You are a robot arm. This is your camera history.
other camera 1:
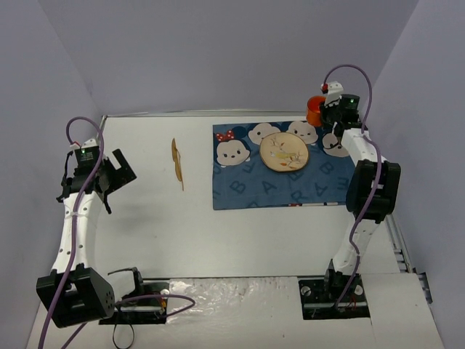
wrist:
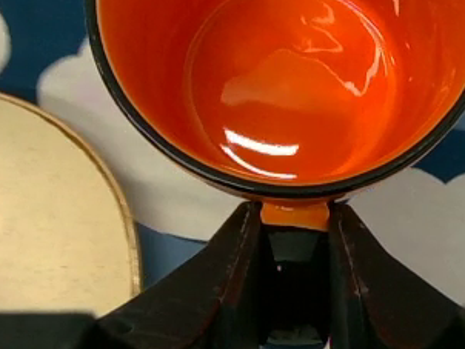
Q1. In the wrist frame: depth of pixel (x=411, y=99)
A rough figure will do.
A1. 15 cm

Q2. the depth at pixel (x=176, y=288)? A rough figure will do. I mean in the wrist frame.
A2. 9 cm

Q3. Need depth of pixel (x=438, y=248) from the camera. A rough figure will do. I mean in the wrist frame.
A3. 29 cm

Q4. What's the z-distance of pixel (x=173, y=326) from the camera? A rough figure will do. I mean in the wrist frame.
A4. 8 cm

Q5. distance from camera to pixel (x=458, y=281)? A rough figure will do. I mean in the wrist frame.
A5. 29 cm

